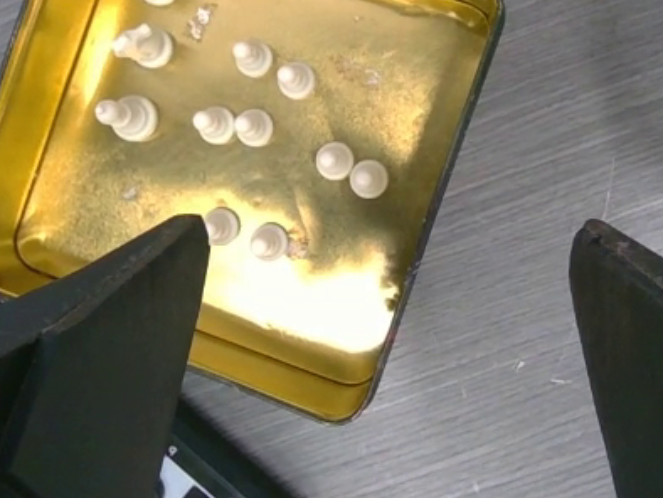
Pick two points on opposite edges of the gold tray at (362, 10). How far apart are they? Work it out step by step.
Actual size: about 17.6 cm
Edges: (6, 59), (435, 210)
Size in the image = sqrt((435 - 6)^2 + (210 - 59)^2) = 455 px
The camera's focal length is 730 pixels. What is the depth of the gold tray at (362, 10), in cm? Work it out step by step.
Depth = focal length * actual size / size in the image = 730 * 17.6 / 455 = 28.2 cm
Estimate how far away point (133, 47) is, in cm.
29.3
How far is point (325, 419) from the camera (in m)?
0.256
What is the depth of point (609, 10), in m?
0.309
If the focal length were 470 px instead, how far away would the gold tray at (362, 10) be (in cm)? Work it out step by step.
Depth = focal length * actual size / size in the image = 470 * 17.6 / 455 = 18.2 cm
